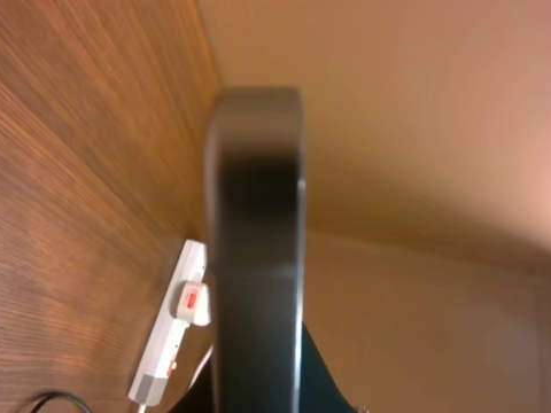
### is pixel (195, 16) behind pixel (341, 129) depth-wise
no

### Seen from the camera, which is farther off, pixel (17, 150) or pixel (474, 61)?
Probably pixel (474, 61).

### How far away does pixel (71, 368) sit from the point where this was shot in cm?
Roughly 31.2 cm.

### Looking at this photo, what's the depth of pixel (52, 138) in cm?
Estimated at 25.1 cm.

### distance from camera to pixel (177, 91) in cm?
It's about 40.6 cm away.

